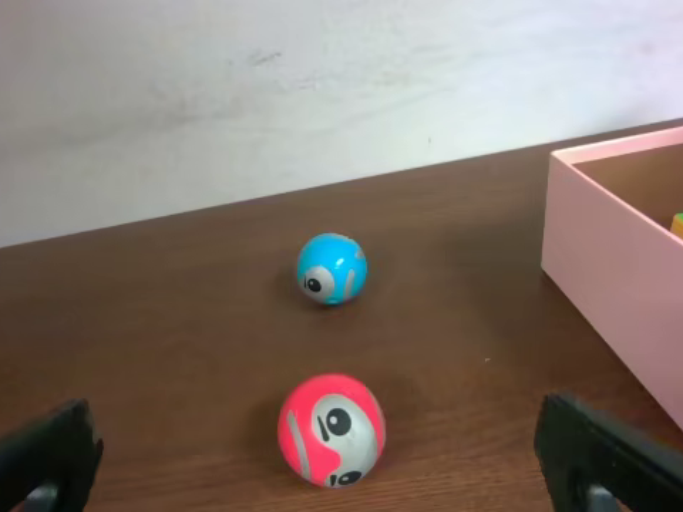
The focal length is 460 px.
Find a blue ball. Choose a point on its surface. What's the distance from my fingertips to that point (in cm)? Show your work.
Where the fingertips would meet: at (317, 420), depth ≈ 9.5 cm
Blue ball: at (332, 268), depth ≈ 36.7 cm
Forward = object depth - fingertip depth = 36.7 - 9.5 = 27.2 cm
Right of the fingertips ≈ 0.9 cm
Down from the fingertips ≈ -2.5 cm
Straight-line distance = √(forward² + right² + down²) = √(27.2² + 0.9² + (-2.5)²) = 27.3 cm
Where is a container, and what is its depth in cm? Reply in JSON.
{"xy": [648, 327], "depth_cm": 26.0}
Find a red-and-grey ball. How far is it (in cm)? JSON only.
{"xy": [332, 430], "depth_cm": 22.7}
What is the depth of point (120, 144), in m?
0.586
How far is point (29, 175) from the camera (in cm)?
60.1
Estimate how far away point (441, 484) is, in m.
0.248
